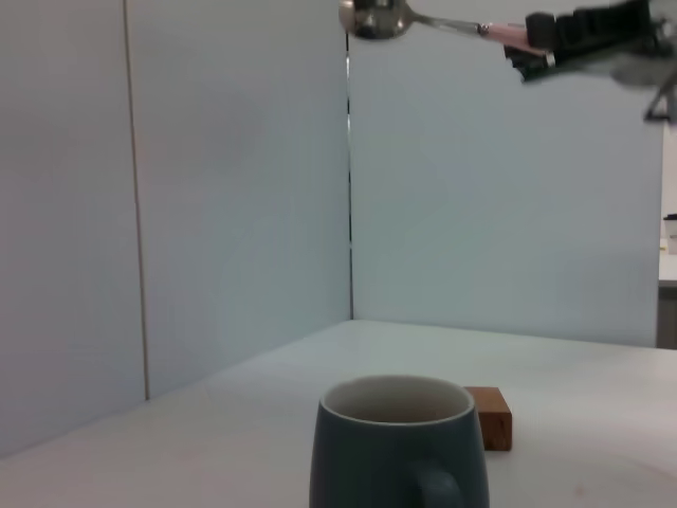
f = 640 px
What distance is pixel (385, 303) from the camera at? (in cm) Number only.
92.6
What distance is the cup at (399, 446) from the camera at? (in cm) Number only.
29.3
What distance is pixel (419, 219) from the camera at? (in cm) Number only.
88.3
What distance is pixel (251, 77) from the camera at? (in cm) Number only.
72.8
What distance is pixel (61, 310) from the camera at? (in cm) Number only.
53.7
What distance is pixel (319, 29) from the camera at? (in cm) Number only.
84.4
